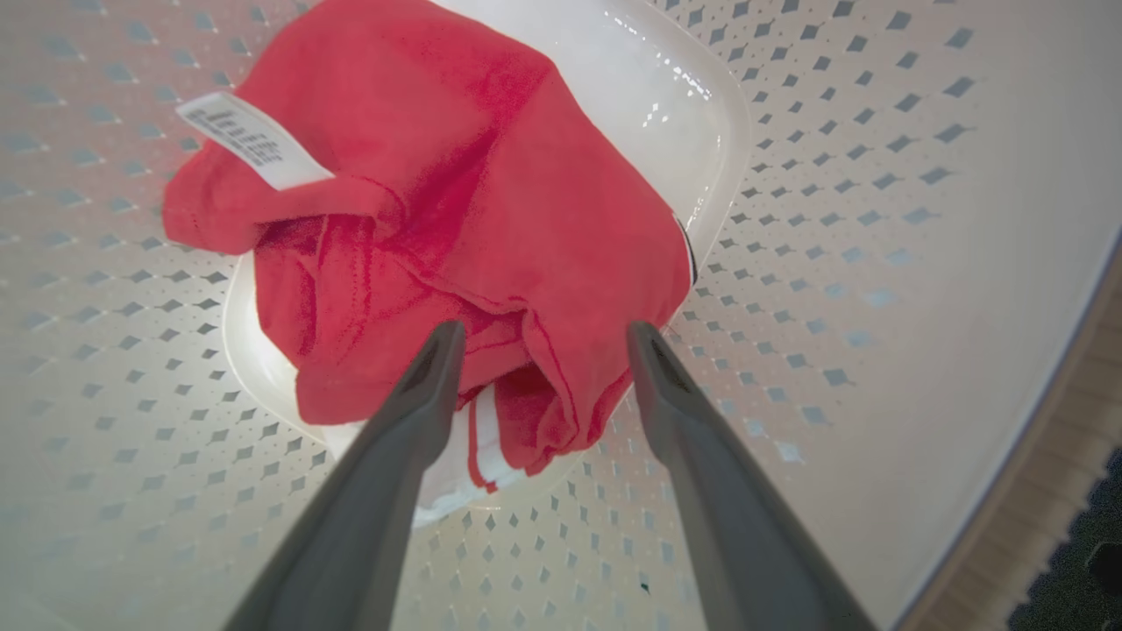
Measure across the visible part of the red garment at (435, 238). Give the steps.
Real span ≈ 14.1 cm
Edge pixels: (288, 357), (585, 117)
Span in pixels = √((585 - 288)² + (357 - 117)²) = 382 px
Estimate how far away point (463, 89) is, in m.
0.155
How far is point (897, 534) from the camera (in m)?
0.085
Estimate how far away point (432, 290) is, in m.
0.143
